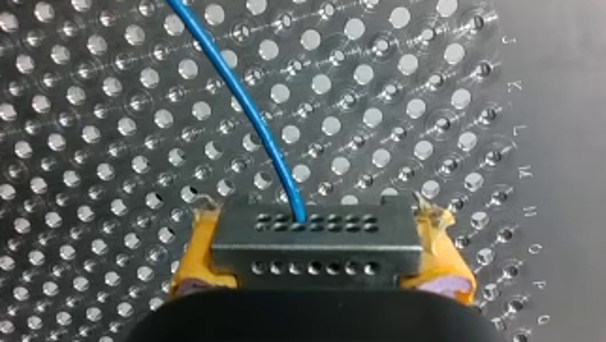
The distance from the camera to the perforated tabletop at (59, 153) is 12 inches.
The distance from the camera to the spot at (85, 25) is 11 inches.
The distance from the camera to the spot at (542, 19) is 9 inches.
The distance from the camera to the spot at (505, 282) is 11 inches.
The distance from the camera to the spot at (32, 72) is 11 inches.
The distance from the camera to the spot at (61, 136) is 12 inches.
